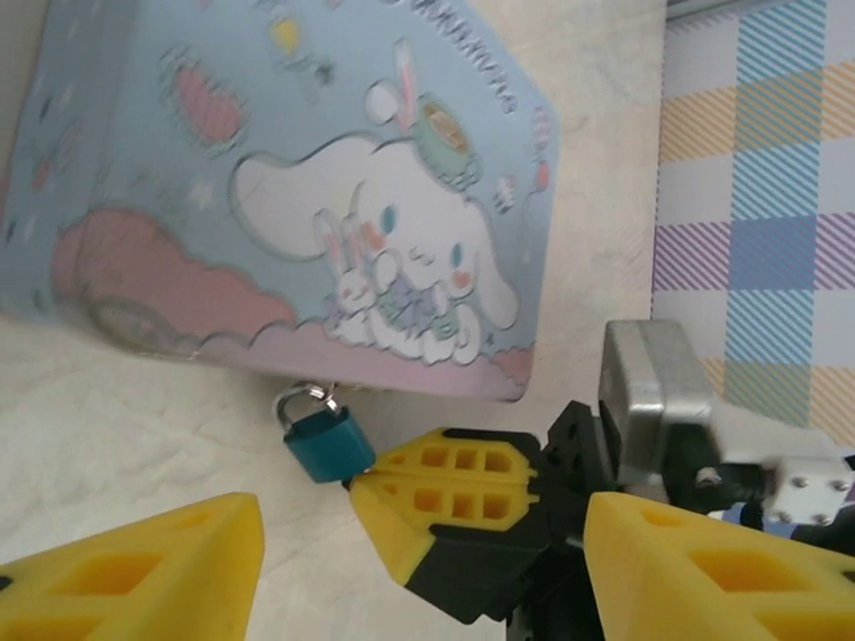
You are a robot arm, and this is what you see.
| gap fingertips the padlock | 8.9 cm |
